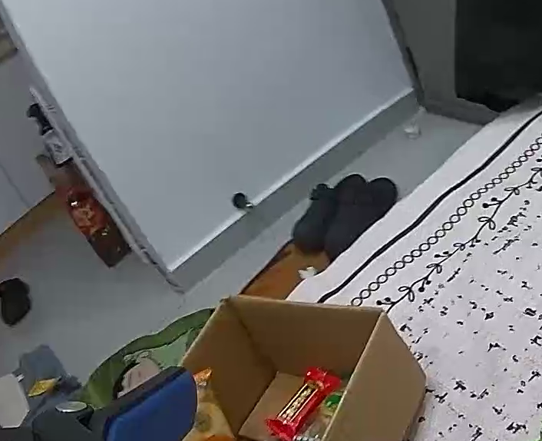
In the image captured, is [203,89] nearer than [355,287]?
No

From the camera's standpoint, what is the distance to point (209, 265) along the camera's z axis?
150.0cm

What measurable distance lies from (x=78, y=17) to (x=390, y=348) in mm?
1124

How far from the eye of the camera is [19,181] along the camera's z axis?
2.33 meters

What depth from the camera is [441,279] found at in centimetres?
47.2

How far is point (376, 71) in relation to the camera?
62.70 inches

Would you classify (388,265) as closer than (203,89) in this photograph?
Yes

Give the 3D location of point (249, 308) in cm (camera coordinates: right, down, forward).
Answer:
(-1.7, 6.7, 44.0)

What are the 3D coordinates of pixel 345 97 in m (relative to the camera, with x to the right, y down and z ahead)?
(0.204, -0.343, 1.572)

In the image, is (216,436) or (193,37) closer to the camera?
(216,436)

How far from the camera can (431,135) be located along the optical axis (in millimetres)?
1563

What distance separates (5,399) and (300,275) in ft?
3.12

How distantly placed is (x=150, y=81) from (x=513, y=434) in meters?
1.18

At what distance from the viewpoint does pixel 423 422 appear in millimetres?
378

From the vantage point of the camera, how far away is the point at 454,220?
0.52 m

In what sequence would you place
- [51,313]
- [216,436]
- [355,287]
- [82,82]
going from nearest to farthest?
[216,436], [355,287], [82,82], [51,313]

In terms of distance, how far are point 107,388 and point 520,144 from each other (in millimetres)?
1126

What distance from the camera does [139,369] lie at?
52.09 inches

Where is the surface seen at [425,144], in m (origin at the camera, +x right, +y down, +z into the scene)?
(0.426, -0.215, 1.544)

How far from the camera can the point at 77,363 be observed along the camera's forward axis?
1.48 m

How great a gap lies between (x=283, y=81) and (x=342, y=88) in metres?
0.18

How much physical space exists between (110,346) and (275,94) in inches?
31.03

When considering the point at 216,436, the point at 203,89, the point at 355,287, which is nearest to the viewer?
the point at 216,436
